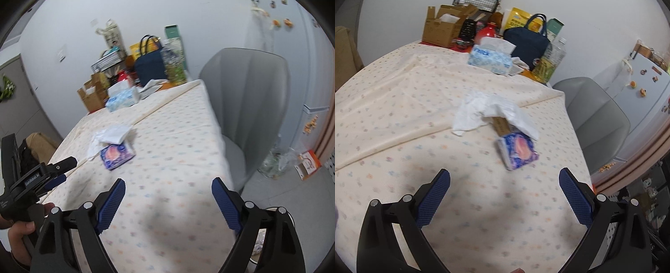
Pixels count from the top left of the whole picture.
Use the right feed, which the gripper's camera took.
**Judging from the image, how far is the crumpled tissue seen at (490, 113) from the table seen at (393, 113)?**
17.3 cm

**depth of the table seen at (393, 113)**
17.4 cm

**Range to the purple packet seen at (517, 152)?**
20.4 cm

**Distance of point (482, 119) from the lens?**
24.2 cm

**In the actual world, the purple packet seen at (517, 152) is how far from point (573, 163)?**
17.4 cm

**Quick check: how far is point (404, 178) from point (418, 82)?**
21.1 cm

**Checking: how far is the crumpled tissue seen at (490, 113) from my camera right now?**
22.0 cm

